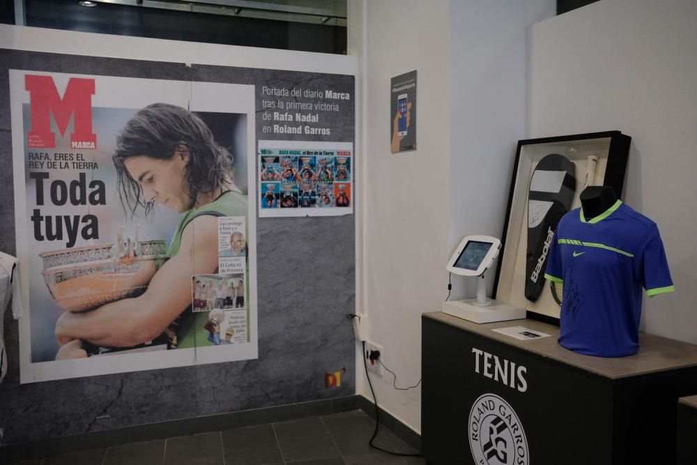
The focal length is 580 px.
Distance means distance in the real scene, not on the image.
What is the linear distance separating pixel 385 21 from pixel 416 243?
1321 mm

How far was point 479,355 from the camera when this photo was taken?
2406 millimetres

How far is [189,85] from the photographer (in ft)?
10.8

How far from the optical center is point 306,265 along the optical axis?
3590mm

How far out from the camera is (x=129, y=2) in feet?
10.9

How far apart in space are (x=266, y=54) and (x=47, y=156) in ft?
4.40

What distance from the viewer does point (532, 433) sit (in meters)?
2.13

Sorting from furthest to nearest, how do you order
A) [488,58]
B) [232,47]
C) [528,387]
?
[232,47]
[488,58]
[528,387]

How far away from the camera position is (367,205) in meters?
3.66

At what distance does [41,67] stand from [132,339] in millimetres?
1528

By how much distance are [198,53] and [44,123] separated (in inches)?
35.8

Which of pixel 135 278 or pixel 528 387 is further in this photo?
pixel 135 278

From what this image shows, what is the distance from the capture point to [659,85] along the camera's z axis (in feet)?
7.47

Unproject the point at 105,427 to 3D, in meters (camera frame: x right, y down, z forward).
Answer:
(-1.35, 1.08, 3.21)

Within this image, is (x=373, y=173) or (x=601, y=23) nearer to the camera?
(x=601, y=23)

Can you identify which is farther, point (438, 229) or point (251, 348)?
point (251, 348)

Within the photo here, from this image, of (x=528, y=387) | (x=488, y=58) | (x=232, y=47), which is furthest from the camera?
(x=232, y=47)

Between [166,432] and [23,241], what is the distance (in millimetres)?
1315

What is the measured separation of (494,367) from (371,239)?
1.47 meters

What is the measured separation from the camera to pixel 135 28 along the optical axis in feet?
10.8

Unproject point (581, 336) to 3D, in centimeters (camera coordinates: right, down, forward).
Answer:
(84, 37, 208)

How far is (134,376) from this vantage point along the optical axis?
129 inches

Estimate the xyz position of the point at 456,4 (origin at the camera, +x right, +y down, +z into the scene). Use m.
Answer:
(0.52, -1.09, 2.77)
